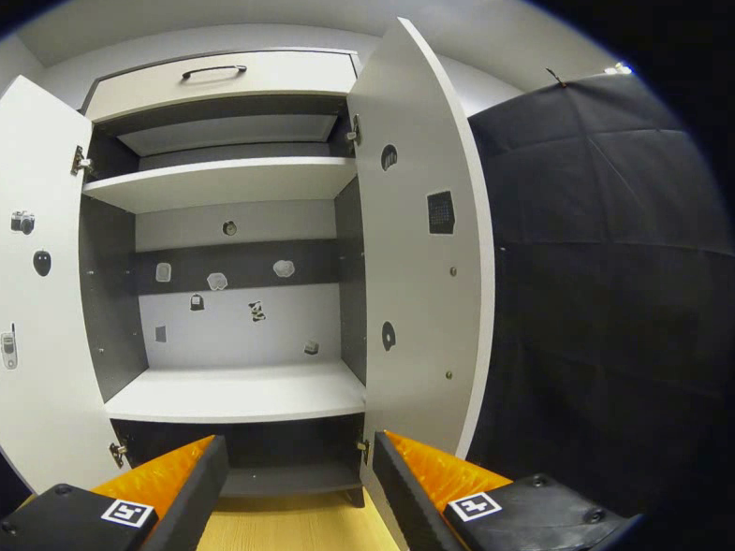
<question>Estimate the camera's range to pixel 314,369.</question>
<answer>0.653 metres.</answer>
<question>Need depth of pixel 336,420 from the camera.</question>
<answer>0.676 metres.</answer>
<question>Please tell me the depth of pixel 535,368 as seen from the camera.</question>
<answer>0.929 metres.</answer>
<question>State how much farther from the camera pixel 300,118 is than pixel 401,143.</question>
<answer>0.247 metres.</answer>
